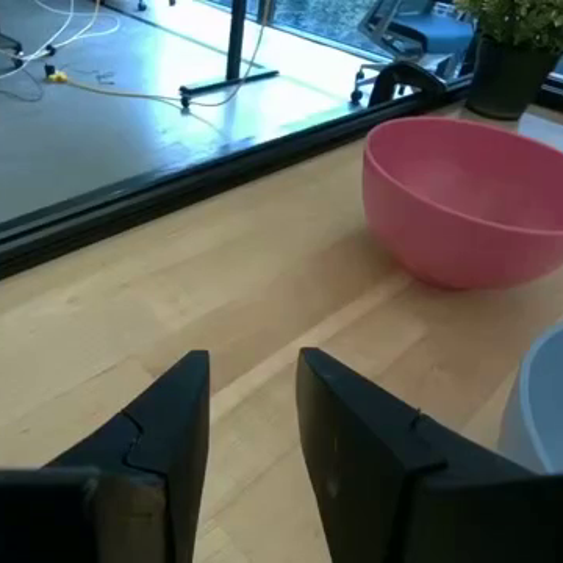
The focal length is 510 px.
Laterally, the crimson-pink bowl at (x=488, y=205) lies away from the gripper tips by 201 millimeters to the right.
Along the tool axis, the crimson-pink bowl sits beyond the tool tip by 284 millimeters.
